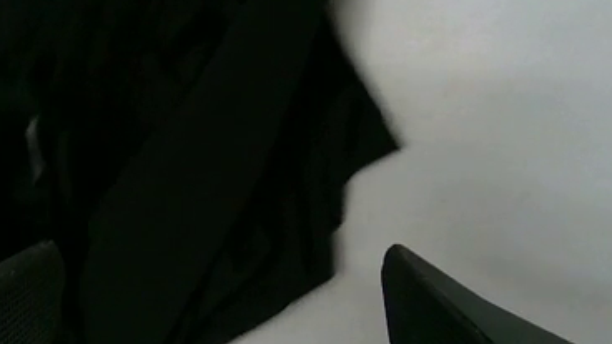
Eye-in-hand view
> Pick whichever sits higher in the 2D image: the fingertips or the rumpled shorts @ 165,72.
the rumpled shorts @ 165,72
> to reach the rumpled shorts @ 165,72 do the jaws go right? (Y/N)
N
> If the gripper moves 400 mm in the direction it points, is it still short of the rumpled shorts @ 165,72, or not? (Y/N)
N
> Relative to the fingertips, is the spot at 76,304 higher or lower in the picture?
lower
